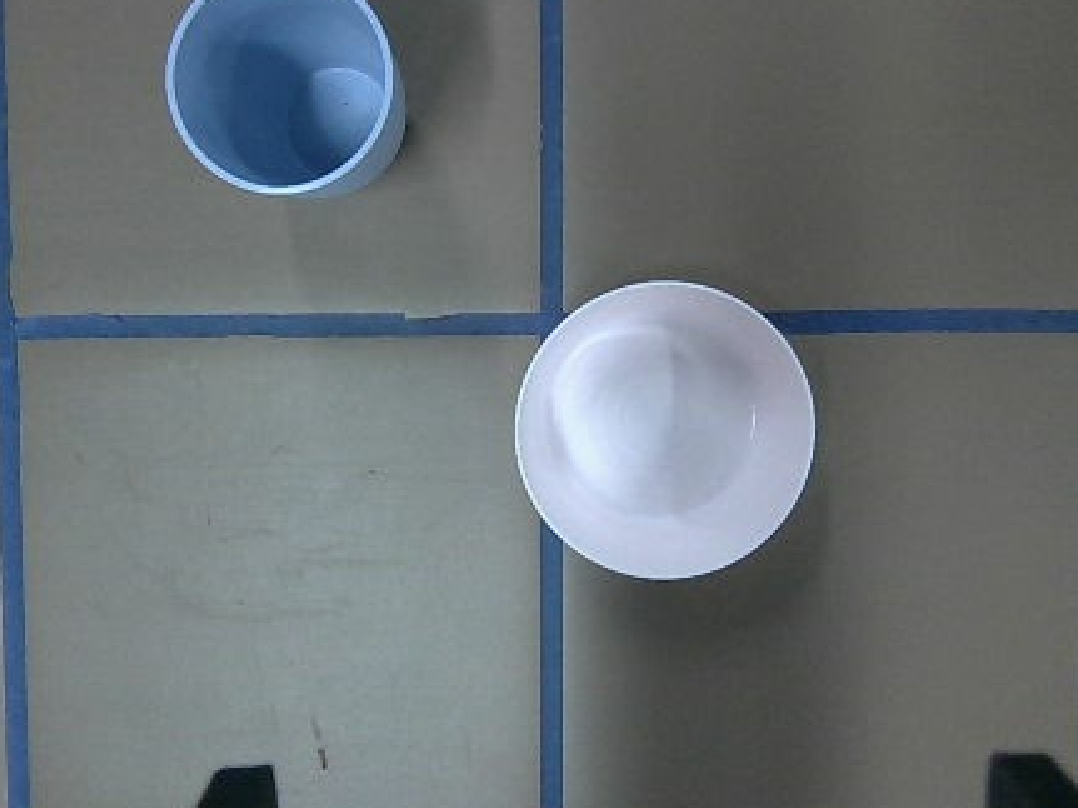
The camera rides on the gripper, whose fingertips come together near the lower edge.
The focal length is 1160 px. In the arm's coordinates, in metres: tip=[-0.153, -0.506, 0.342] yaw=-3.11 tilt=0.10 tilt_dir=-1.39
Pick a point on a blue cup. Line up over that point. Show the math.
Blue cup: at (286, 96)
Going straight down, the gripper lands at: (582, 487)
Gap right in the picture: about -0.122 m
Gap up in the picture: about 0.171 m
Picture right, in the arm's axes = (cos(yaw), sin(yaw)) = (cos(-3.11), sin(-3.11)) = (-1.000, -0.032)
Picture up, in the arm's axes = (-sin(yaw), cos(yaw)) = (0.032, -1.000)
Move = gap right * picture right + gap up * picture up = -0.122 * (-1.000, -0.032) + 0.171 * (0.032, -1.000) = (0.127, -0.167) m
Goal = tip + move = (-0.153, -0.506) + (0.127, -0.167) = (-0.026, -0.673) m
Length of the move = sqrt(0.127^2 + (-0.167)^2) = 0.210 m
Lined up before moving (within 0.02 m)? 0.210 >= 0.02, so no
